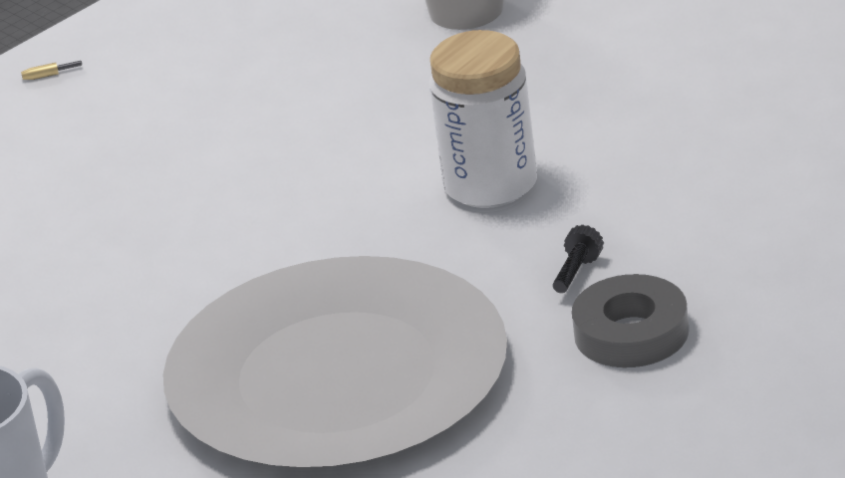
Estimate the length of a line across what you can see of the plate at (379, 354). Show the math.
True size ≈ 21.1 cm
Edges: (163, 387), (505, 335)
Size in pixels = √((505 − 163)² + (387 − 335)²) = 346 px
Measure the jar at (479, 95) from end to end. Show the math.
True size ≈ 11.5 cm
Edges: (471, 30), (493, 206)
Size in pixels = √((493 − 471)² + (206 − 30)²) = 177 px
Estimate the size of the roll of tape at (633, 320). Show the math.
True size ≈ 7.0 cm
Edges: (573, 325), (688, 316)
Size in pixels = √((688 − 573)² + (325 − 316)²) = 115 px
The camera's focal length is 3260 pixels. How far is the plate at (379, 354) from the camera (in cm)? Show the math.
Distance from the camera = focal length × true size ÷ size in pixels = 3260 × 21.1 ÷ 346 = 198.8 cm
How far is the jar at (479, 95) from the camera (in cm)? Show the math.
Distance from the camera = focal length × true size ÷ size in pixels = 3260 × 11.5 ÷ 177 = 211.8 cm
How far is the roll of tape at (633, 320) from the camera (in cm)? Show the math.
Distance from the camera = focal length × true size ÷ size in pixels = 3260 × 7.0 ÷ 115 = 198.4 cm
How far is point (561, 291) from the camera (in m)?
2.035
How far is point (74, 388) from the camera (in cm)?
202.5
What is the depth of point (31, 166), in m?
2.241
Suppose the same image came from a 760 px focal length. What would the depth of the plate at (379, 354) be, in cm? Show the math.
Distance from the camera = focal length × true size ÷ size in pixels = 760 × 21.1 ÷ 346 = 46.3 cm
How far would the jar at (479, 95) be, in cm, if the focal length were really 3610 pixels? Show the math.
Distance from the camera = focal length × true size ÷ size in pixels = 3610 × 11.5 ÷ 177 = 234.5 cm
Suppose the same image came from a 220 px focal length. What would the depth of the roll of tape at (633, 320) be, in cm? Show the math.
Distance from the camera = focal length × true size ÷ size in pixels = 220 × 7.0 ÷ 115 = 13.4 cm
